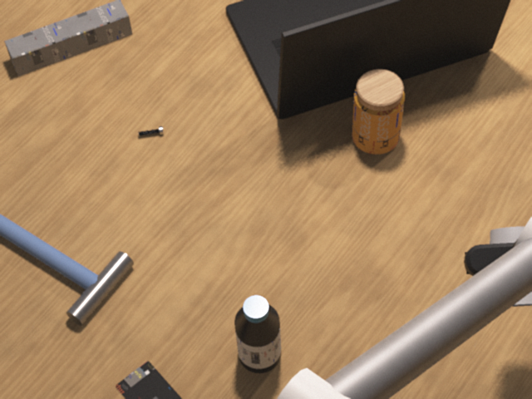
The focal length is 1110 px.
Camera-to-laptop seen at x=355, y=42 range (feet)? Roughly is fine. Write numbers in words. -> Five feet
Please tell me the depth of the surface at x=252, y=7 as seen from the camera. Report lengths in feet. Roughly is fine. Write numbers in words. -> Six feet
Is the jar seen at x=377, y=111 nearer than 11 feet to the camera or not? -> Yes
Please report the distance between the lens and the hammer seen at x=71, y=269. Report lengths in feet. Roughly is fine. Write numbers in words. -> Five feet
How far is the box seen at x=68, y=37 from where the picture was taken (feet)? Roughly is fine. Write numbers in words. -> Five feet
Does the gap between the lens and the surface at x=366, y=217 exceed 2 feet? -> Yes
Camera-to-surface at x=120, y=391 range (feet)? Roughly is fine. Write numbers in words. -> Five feet
